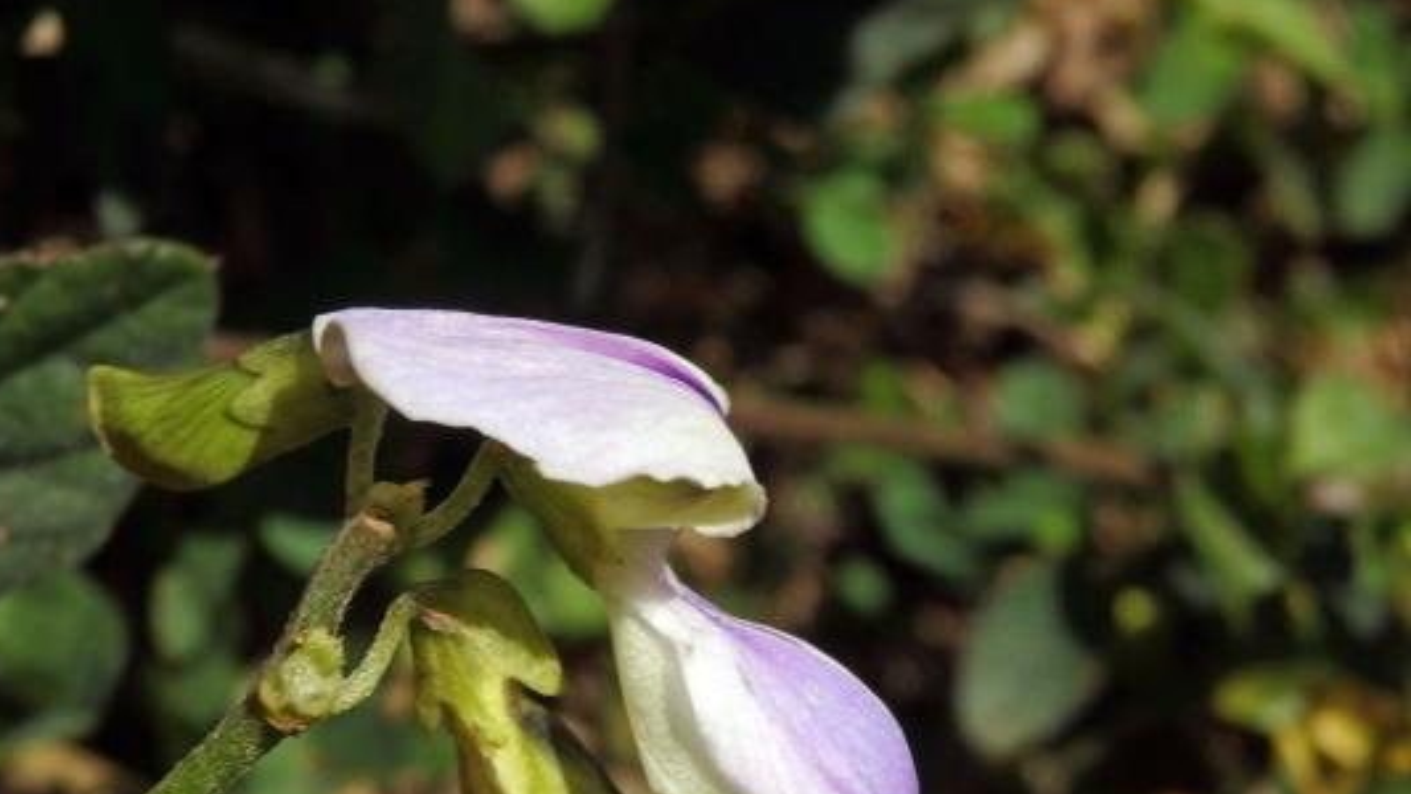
Prompt: How far off is the lower petal at (755, 721) from whoever took this picture? Give it in centimeters.
Response: approx. 15.5 cm

Prompt: From end to end, how long is the large upper petal at (551, 400)? Give it in centimeters.
Response: approx. 1.7 cm

